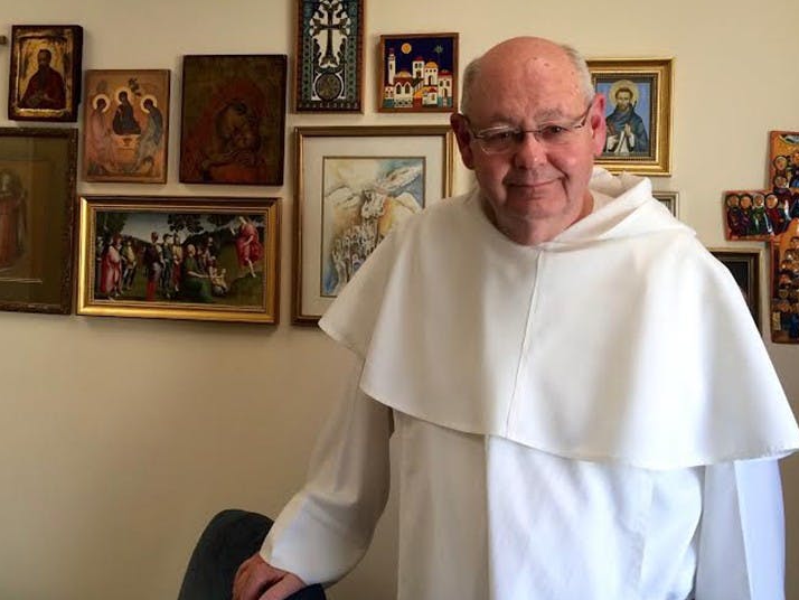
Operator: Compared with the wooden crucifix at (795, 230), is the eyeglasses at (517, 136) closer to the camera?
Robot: Yes
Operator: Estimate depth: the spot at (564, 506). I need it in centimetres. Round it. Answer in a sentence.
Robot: Relative to the camera, the spot at (564, 506) sits at a depth of 104 cm.
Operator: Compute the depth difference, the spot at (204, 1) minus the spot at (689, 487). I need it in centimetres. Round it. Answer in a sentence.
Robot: Compared with the spot at (689, 487), the spot at (204, 1) is farther from the lens by 49 cm.
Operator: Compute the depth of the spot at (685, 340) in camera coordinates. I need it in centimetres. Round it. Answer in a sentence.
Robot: From the viewpoint of this photo, the spot at (685, 340) is 105 cm away.
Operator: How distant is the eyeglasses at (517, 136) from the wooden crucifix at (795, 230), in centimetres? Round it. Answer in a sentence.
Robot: distance from the wooden crucifix at (795, 230) to the eyeglasses at (517, 136) is roughly 64 cm
